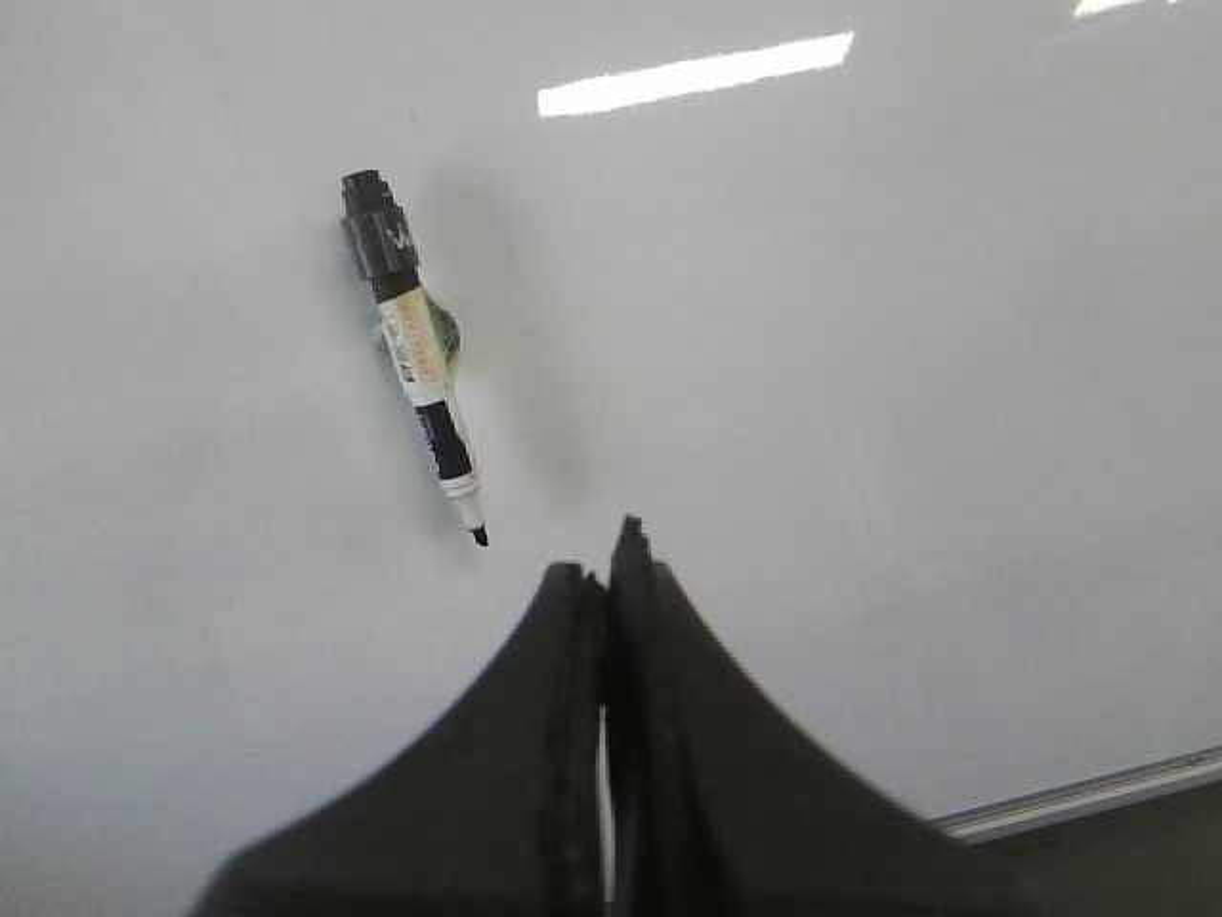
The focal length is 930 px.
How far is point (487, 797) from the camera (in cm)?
6.6
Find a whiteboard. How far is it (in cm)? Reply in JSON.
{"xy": [867, 319], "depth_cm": 36.7}
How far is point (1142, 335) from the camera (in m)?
0.385
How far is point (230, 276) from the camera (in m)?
0.334
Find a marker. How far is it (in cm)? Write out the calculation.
Location: (375, 224)
Edge pixels: (354, 174), (478, 485)
Apparent size = √((478 − 354)² + (485 − 174)²) = 335 px
Physical size ≈ 11.5 cm
Depth = focal length × physical size ÷ apparent size = 930 × 11.5 ÷ 335 = 31.9 cm
